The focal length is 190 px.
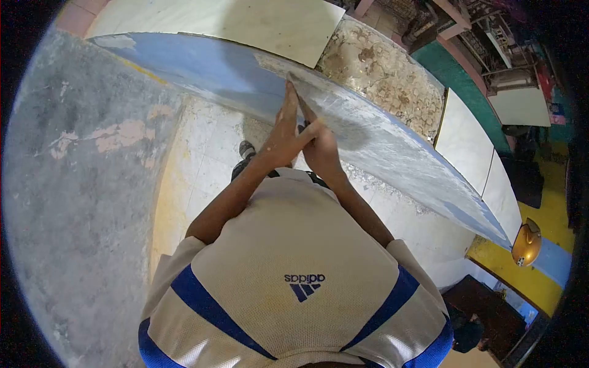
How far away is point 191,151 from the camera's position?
1.45 m

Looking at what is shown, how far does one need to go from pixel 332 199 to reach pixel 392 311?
0.786 feet

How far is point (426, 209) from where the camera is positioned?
170.7 centimetres

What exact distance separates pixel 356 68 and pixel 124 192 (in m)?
1.50

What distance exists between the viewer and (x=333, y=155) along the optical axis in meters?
0.35

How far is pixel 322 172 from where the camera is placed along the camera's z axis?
35.2cm

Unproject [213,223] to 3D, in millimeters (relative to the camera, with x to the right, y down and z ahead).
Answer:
(-149, 70, 329)

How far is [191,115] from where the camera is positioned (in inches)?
54.37

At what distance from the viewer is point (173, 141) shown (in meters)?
1.40

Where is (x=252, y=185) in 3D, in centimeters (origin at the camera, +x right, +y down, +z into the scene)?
(-7.1, -0.1, 33.2)

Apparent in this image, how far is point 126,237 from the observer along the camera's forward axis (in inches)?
41.94

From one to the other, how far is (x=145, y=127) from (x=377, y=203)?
203.3 centimetres

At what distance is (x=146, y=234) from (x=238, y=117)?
1.44 metres

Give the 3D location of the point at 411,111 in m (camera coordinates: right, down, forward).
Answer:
(0.246, -0.152, 0.311)

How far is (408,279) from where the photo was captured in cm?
19.8

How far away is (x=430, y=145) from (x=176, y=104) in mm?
1602

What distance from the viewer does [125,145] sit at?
2.618 feet
